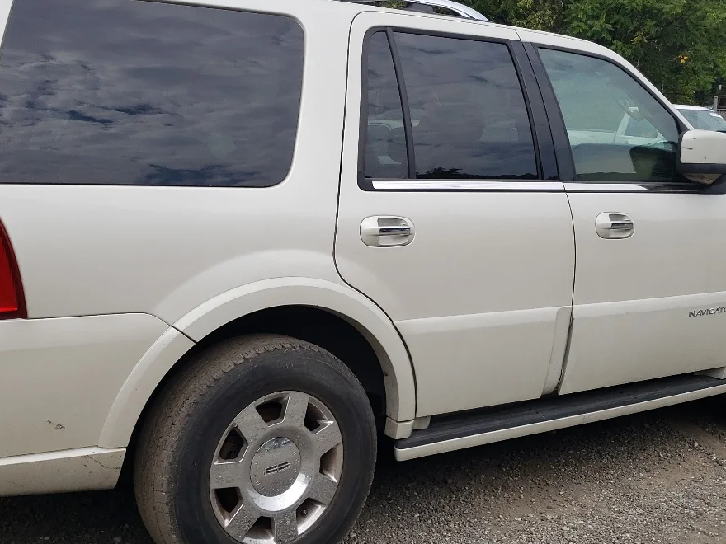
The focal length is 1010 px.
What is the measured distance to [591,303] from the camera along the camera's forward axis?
4.07 meters

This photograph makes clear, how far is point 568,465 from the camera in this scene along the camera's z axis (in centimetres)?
465

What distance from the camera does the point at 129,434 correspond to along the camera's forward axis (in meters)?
3.00

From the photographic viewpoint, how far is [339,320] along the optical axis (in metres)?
3.52

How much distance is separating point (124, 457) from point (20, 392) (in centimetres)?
46

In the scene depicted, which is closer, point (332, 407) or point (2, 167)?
point (2, 167)

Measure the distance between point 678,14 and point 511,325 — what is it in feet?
105

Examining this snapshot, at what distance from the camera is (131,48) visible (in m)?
3.04

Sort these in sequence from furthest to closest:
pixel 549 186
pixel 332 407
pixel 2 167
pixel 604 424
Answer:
pixel 604 424 > pixel 549 186 > pixel 332 407 > pixel 2 167

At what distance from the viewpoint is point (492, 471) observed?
14.8 ft

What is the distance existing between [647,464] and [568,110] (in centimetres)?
172

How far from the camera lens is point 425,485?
4322 mm

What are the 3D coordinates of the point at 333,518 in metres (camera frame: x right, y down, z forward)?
(-0.10, 0.83, 3.40)

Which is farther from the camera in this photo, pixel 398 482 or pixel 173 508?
pixel 398 482

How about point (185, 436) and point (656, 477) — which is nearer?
point (185, 436)

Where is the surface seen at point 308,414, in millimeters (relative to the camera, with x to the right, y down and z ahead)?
(-182, 471, 3324)

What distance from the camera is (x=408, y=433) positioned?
3645 millimetres

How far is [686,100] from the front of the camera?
42.0 metres

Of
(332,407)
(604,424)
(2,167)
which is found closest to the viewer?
(2,167)

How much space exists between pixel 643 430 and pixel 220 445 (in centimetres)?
282

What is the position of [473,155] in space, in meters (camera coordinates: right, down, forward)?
(0.41, -0.44, 3.78)

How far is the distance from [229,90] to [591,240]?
163 cm

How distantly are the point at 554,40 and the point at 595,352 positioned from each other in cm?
130
